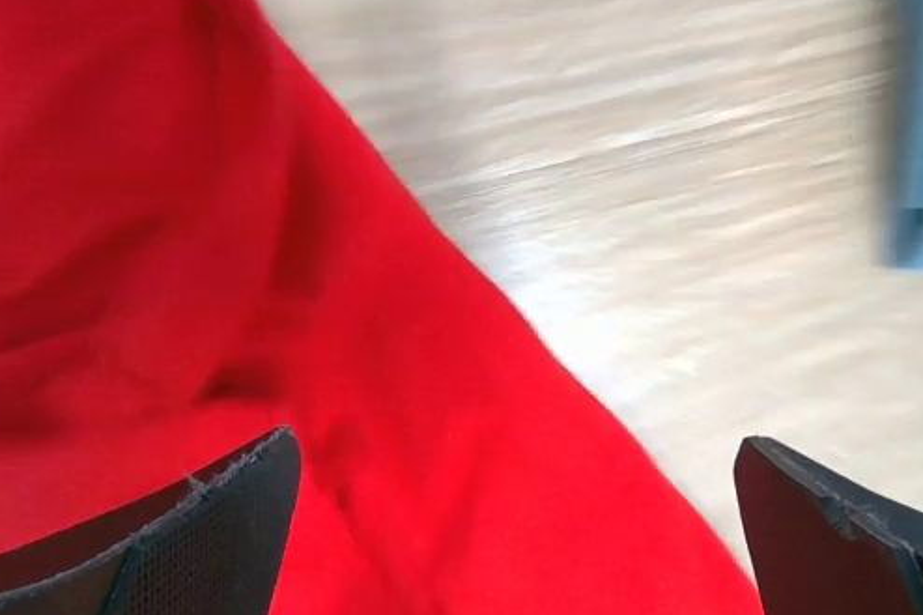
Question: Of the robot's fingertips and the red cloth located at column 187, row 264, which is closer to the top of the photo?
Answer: the red cloth located at column 187, row 264

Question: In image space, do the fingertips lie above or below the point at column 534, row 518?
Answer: above

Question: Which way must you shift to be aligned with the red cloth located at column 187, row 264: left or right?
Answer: left

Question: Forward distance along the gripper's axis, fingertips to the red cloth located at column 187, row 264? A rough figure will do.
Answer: 0.08 metres

